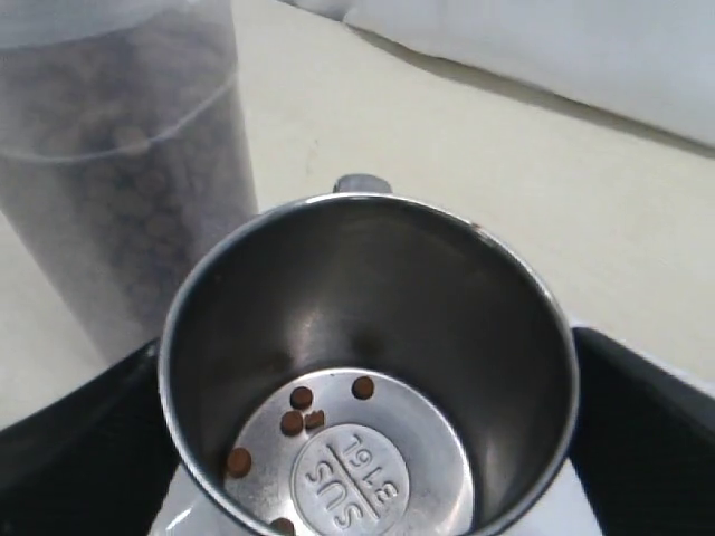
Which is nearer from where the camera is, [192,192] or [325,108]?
[192,192]

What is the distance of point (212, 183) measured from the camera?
0.512 ft

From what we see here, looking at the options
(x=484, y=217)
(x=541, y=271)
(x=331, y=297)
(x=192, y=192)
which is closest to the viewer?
(x=331, y=297)

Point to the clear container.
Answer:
(123,168)

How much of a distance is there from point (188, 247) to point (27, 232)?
0.143 ft

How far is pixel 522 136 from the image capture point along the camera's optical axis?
0.382 meters

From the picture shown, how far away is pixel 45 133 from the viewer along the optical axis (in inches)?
4.96

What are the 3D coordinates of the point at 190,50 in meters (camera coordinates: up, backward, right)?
(0.046, -0.130, -0.039)

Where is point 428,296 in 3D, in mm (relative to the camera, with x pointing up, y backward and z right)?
(-11, -124, 16)

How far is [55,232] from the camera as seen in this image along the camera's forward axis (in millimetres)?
150

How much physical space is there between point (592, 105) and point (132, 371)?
383 millimetres

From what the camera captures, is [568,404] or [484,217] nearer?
[568,404]

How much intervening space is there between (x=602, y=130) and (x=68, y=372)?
1.176ft

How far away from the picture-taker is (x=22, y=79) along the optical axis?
4.60 inches

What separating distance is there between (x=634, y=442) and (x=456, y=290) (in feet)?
0.148

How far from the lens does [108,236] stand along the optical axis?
150 mm

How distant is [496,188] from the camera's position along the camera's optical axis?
0.338m

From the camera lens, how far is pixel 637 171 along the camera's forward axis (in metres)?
0.352
